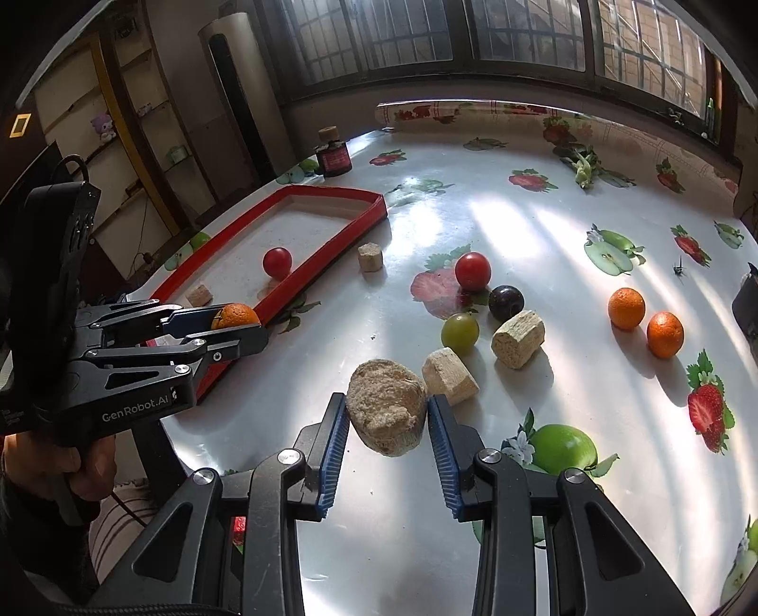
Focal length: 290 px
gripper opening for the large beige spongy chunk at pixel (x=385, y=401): 3.2 cm
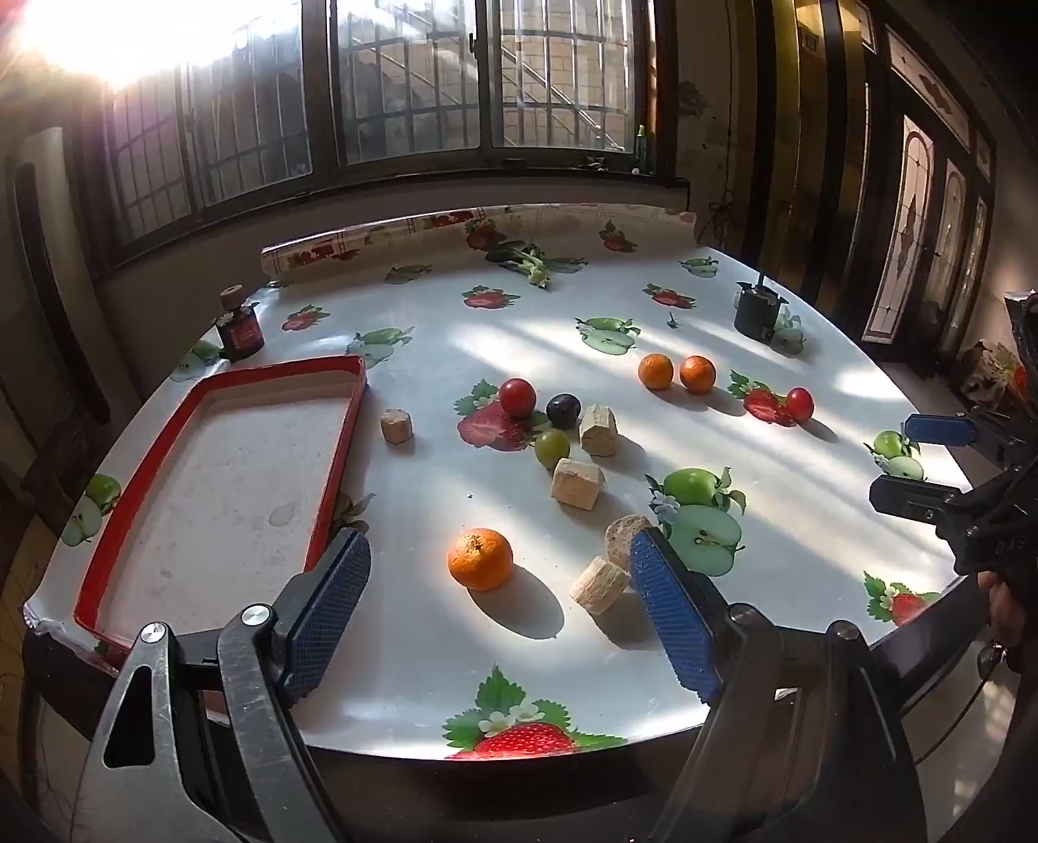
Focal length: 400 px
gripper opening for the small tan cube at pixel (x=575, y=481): 3.1 cm
